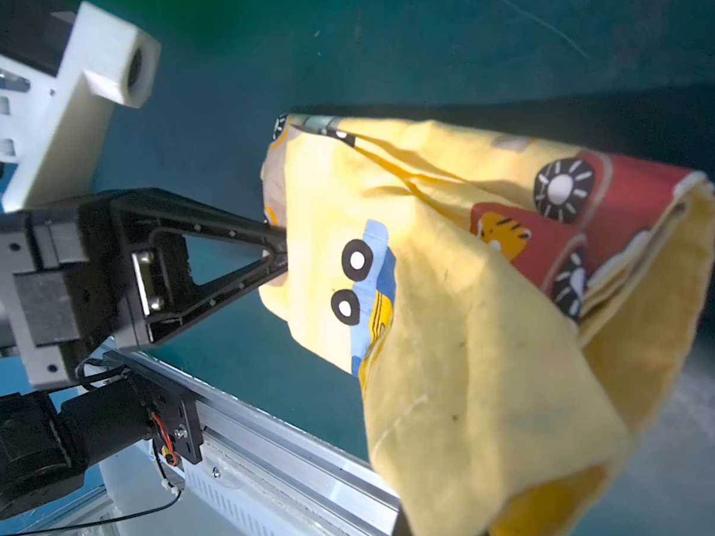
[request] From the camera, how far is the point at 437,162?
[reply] roughly 136 mm
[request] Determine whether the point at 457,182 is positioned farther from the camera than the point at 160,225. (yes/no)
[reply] no
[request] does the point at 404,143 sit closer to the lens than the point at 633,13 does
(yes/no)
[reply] no
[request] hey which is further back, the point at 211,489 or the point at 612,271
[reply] the point at 211,489
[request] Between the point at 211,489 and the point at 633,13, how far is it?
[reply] roughly 456 mm
